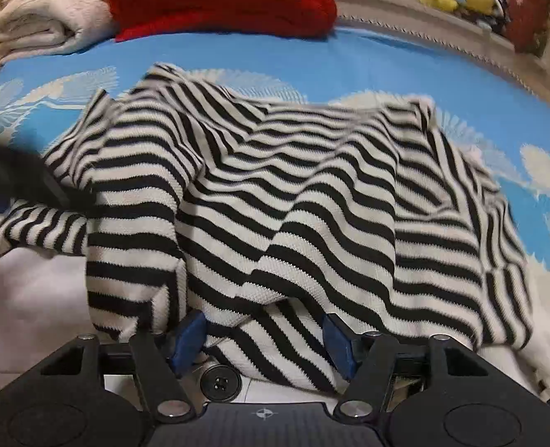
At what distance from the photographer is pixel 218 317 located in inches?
5.90

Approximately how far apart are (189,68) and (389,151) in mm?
423

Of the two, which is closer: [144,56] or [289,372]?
[289,372]

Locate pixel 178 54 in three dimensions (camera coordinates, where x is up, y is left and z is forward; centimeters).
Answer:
(35.2, 19.5, 54.9)

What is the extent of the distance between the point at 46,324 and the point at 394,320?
221 mm

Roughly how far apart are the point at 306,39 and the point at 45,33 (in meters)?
0.801

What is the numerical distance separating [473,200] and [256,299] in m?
0.190

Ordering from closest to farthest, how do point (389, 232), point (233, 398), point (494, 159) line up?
point (233, 398), point (389, 232), point (494, 159)

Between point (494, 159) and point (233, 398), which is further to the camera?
point (494, 159)

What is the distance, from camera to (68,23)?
0.585 metres

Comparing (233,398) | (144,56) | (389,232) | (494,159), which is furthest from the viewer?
(144,56)

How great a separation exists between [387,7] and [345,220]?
3.933 ft

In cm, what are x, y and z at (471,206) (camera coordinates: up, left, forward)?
(1.6, -15.4, 20.8)

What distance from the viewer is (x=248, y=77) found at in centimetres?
45.9

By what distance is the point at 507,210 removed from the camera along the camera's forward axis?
0.229 metres

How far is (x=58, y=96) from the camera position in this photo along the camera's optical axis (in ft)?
1.415

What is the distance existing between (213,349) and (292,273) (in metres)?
0.055

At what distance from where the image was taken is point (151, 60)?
528mm

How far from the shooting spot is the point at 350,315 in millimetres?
153

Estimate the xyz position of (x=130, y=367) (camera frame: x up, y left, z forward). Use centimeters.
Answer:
(-4.2, 4.3, 7.7)

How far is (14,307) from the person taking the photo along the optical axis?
158 millimetres

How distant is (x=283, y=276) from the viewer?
14.7cm

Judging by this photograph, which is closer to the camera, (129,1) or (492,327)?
(492,327)
